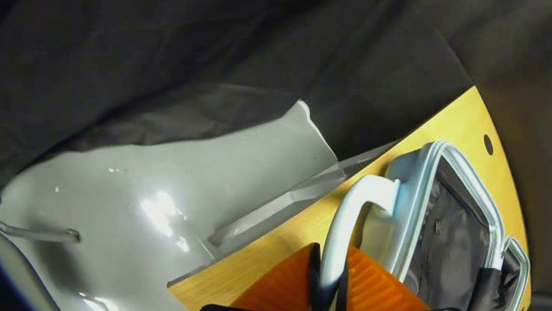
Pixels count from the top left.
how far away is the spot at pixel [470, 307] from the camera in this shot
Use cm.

18.1 centimetres

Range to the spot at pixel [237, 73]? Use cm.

63.4 centimetres

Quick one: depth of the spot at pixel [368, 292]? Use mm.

84 millimetres

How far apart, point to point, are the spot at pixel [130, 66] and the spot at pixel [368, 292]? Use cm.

52.4 centimetres

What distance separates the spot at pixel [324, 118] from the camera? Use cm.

99.9 centimetres

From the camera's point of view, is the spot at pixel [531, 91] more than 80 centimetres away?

nope

